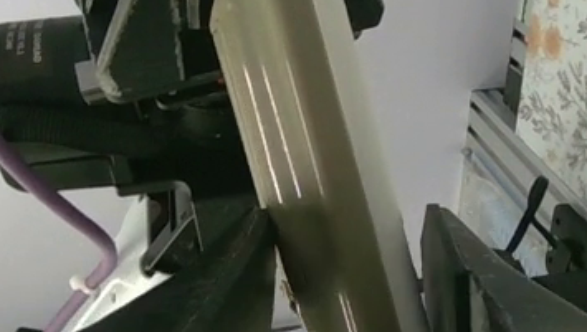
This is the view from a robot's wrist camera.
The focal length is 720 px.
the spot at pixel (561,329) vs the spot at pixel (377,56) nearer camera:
the spot at pixel (561,329)
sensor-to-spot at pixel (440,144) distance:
79.5 centimeters
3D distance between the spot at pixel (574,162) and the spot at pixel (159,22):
48.6 centimeters
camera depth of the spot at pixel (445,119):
77.9 centimeters
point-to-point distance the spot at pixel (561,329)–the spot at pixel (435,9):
66.6 centimeters
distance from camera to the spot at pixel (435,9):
71.2 centimeters
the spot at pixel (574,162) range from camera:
56.8 centimeters
